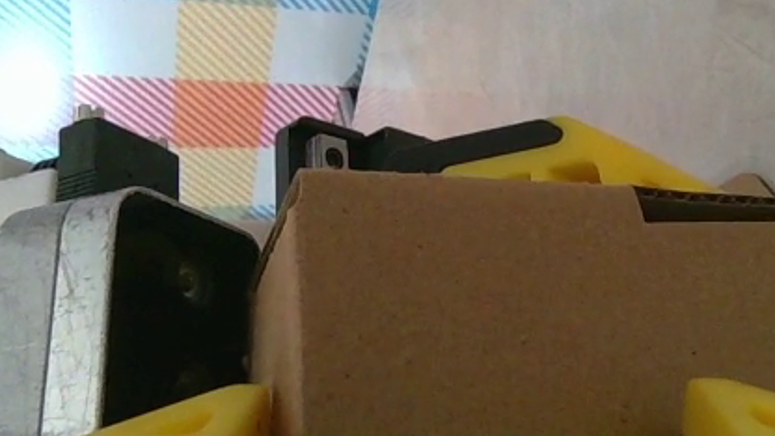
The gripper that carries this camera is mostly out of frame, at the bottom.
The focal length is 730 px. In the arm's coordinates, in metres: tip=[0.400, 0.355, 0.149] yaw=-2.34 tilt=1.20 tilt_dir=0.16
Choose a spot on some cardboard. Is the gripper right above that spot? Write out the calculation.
Cardboard: pixel (479, 349)
Where the gripper would land: right of the picture
Offset right in the picture: about 0.003 m
Offset up in the picture: about 0.010 m
Picture right, in the arm's axes = (cos(yaw), sin(yaw)) = (cos(-2.34), sin(-2.34)) = (-0.696, -0.718)
Picture up, in the arm's axes = (-sin(yaw), cos(yaw)) = (0.718, -0.696)
Move = offset right * picture right + offset up * picture up = 0.003 * (-0.696, -0.718) + 0.010 * (0.718, -0.696) = (0.005, -0.009) m
Target = tip + move = (0.400, 0.355) + (0.005, -0.009) = (0.405, 0.346) m
Distance to move = sqrt(0.005^2 + (-0.009)^2) = 0.010 m
Lined up (within 0.02 m)? 0.010 < 0.02, so yes
